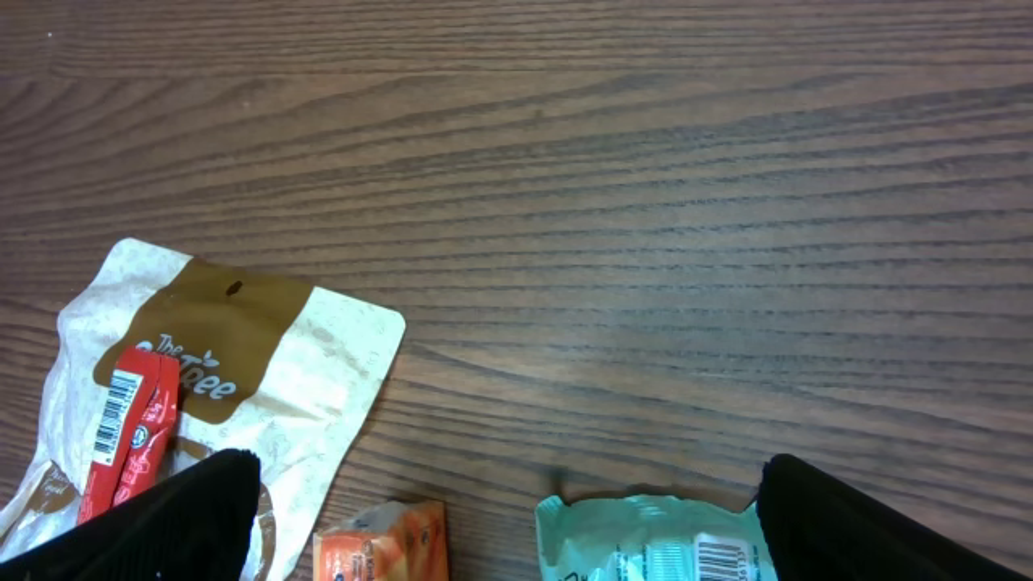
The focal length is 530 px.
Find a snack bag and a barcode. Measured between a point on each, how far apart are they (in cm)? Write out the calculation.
Snack bag: at (281, 346), depth ≈ 20.5 cm
Barcode: at (126, 381), depth ≈ 19.4 cm
Gap in the image plane ≈ 5.5 cm
Depth gap = 20.5 - 19.4 = 1.1 cm
Distance = √(gap in the image plane² + depth gap²) = √(5.5² + 1.1²) = 5.6 cm
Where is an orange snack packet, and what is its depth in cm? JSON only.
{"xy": [384, 546], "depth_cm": 14.8}
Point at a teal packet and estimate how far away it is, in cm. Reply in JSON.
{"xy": [643, 538], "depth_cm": 16.4}
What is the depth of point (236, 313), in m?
0.21
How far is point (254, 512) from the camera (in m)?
0.10
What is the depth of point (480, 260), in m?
0.21
